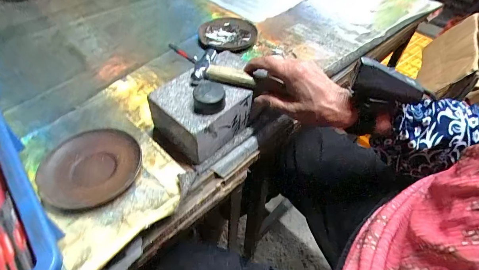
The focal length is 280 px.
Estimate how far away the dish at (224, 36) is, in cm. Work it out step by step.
Endpoints: (197, 34), (257, 34)
Real span ≈ 12.2 cm
Span in the image = 257 - 197 = 60 px
Distance from the camera = focal length * real span / span in the image = 280 * 12.2 / 60 = 56.9 cm
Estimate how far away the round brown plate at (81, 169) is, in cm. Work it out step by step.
Endpoints: (36, 170), (139, 169)
Real span ≈ 12.6 cm
Span in the image = sqrt((139 - 36)^2 + (170 - 169)^2) = 103 px
Distance from the camera = focal length * real span / span in the image = 280 * 12.6 / 103 = 34.3 cm
